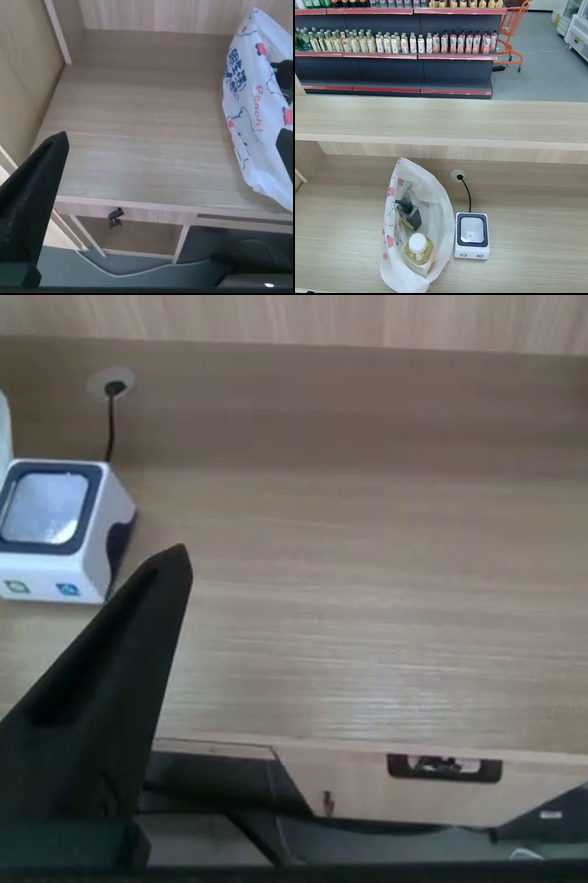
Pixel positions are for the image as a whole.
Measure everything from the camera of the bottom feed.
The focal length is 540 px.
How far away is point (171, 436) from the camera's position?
1.728 feet

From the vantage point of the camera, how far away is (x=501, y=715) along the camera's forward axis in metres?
0.37

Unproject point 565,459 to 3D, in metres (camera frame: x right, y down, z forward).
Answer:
(0.255, -0.122, 0.475)

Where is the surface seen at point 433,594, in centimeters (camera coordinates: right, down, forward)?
(11.2, 0.4, 42.0)

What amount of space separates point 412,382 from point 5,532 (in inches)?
15.64

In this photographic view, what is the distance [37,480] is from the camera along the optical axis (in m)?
0.44

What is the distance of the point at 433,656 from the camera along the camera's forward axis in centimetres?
39.5

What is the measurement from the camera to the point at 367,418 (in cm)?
52.4

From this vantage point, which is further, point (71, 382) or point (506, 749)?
point (71, 382)

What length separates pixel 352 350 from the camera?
1.883 feet

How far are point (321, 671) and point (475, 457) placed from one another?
25.5cm

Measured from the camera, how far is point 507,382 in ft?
1.74

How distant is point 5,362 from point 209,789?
2.346ft

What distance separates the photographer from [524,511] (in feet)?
1.48

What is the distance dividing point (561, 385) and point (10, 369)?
0.58 m

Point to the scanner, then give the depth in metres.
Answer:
(49, 532), 0.419 metres

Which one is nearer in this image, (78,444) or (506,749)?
(506,749)

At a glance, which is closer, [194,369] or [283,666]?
[283,666]
